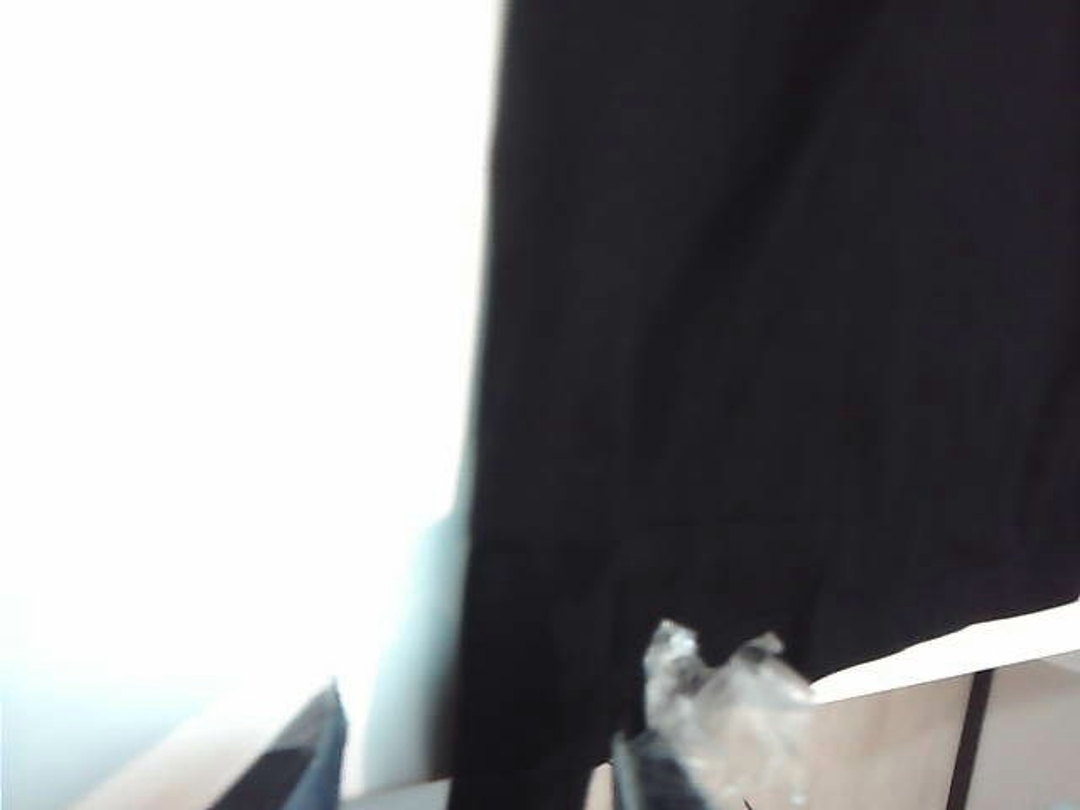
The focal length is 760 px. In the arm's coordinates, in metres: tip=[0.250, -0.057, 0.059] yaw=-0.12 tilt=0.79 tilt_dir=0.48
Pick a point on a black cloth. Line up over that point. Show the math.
Black cloth: at (778, 404)
Spot straight below the gripper: (329, 609)
Error right in the image ≈ 0.122 m
Error up in the image ≈ 0.030 m
Image right, in the arm's axes = (cos(yaw), sin(yaw)) = (cos(-0.12), sin(-0.12)) = (0.993, -0.120)
Image up, in the arm's axes = (-sin(yaw), cos(yaw)) = (0.120, 0.993)
Move = error right × image right + error up × image up = 0.122 × (0.993, -0.120) + 0.030 × (0.120, 0.993) = (0.125, 0.015) m
Target = tip + move = (0.250, -0.057) + (0.125, 0.015) = (0.375, -0.042) m
Distance to move = √(0.125² + 0.015²) = 0.126 m
Lined up already (within 0.02 m)? 0.126 ≥ 0.02, so no
